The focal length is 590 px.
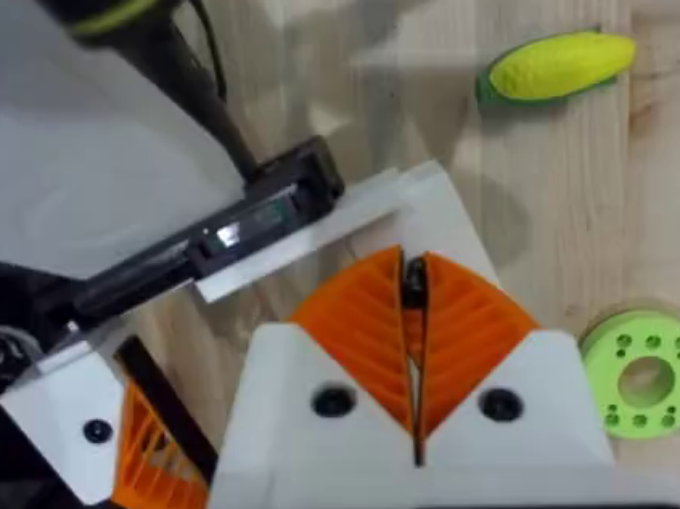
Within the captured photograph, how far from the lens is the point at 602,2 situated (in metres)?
0.333

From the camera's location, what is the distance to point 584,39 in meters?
0.323

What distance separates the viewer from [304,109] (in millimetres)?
363

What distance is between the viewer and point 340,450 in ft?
0.386

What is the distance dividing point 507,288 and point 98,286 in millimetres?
268

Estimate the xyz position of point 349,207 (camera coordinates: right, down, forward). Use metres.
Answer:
(0.003, -0.015, 0.185)

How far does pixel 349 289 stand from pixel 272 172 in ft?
0.151

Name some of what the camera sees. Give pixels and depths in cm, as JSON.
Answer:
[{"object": "vegetable", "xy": [558, 65], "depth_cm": 32.3}]

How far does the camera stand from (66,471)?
226 mm

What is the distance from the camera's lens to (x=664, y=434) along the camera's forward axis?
404 millimetres

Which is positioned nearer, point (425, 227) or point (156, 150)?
point (156, 150)

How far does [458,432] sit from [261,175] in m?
0.109

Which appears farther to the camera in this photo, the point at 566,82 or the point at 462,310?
the point at 566,82

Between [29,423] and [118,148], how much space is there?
124 mm

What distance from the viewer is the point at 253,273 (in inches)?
7.40

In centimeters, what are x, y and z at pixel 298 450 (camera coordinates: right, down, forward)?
(-0.8, 3.9, 11.9)

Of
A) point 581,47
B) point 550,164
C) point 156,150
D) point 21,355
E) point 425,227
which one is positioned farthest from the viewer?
point 21,355

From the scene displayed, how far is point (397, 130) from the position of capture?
0.362 m
